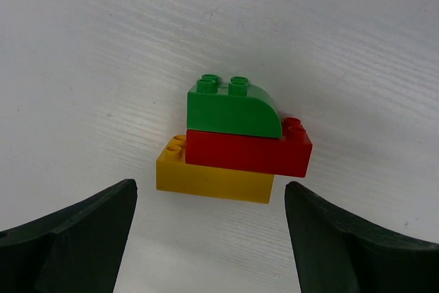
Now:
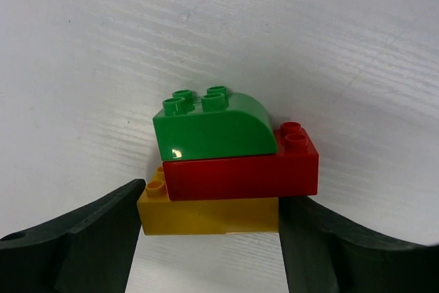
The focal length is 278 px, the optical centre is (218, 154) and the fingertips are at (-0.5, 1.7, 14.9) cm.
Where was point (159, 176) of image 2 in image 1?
[177, 143]
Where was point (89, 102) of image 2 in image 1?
[121, 84]
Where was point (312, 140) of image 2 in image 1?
[307, 133]
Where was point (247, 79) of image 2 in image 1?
[257, 71]
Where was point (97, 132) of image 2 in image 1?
[126, 110]
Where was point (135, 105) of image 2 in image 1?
[161, 88]
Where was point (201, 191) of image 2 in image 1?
[216, 159]
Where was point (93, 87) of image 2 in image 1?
[125, 71]
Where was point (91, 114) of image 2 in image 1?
[122, 94]
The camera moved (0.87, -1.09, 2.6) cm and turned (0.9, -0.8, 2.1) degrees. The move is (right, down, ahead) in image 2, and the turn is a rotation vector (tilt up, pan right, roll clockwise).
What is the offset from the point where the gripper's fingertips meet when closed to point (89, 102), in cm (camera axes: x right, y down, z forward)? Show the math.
Same point in image 1: (121, 84)
Lens distortion: small
Without the rotation = (121, 84) rotated by (-0.9, 0.8, -2.1) degrees = (123, 92)
Shift in x = 123 - 89 = 34 px
Pixels from centre = 123 - 218 = -95 px
Depth = (focal length · move right - pixels from centre · move ahead) / shift = (278 · 0.87 - (-95) · 2.6) / 34 = (241.86 - (-247)) / 34 = 488.86 / 34 = 14.4 cm
Right of the camera = (x - centre x) · depth / focal length = (89 - 218) · 14.4 / 278 = -6.7 cm
Down from the camera = (y - centre y) · depth / focal length = (102 - 154) · 14.4 / 278 = -2.7 cm
Offset = (right, down, depth) - fingertips = (-6.7, -2.7, 14.4) - (-0.5, 1.7, 14.9) = (-6.2, -4.4, -0.5) cm
Is that point where the fingertips would close? no
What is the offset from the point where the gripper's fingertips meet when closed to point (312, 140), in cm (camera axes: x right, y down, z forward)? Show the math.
Same point in image 1: (307, 133)
Lens distortion: small
Without the rotation = (307, 133) rotated by (-0.9, 0.8, -2.1) degrees = (310, 134)
Shift in y = 134 - 140 = -6 px, too small to triangulate
Depth ≈ 14.0 cm
Right of the camera = (x - centre x) · depth / focal length = (312 - 218) · 14.0 / 278 = 4.7 cm
Down from the camera = (y - centre y) · depth / focal length = (140 - 154) · 14.0 / 278 = -0.7 cm
Offset = (right, down, depth) - fingertips = (4.7, -0.7, 14.0) - (-0.5, 1.7, 14.9) = (5.2, -2.4, -0.9) cm
Is that point where the fingertips would close? no
